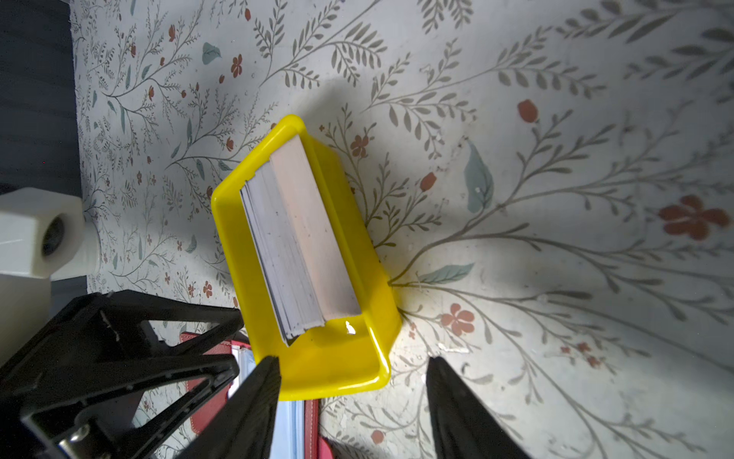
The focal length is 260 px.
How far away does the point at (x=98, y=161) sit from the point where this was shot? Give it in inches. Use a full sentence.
Relative to the camera, the point at (x=98, y=161) sits at a depth of 16.8in.
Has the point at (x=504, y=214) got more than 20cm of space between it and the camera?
Nope
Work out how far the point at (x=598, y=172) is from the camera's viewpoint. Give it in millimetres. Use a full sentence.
Relative to the camera, the point at (x=598, y=172) sits at a depth of 99mm.
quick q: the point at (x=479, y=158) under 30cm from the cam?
Yep
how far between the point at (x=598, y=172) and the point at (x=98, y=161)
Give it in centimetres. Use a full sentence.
Between the point at (x=598, y=172) and the point at (x=98, y=161), the distance is 62.2cm.
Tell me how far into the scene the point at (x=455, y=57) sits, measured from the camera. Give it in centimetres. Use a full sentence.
From the viewpoint of this photo, the point at (x=455, y=57) is 12.4cm away.
